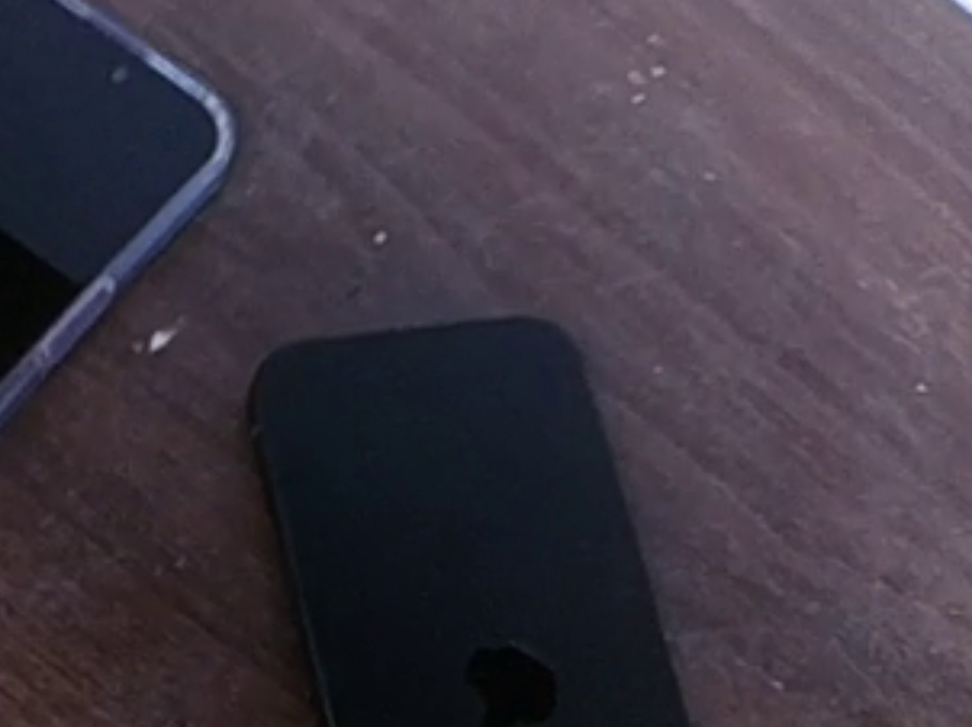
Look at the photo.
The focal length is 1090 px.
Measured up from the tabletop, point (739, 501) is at 0 inches.
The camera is 8 inches above the tabletop.
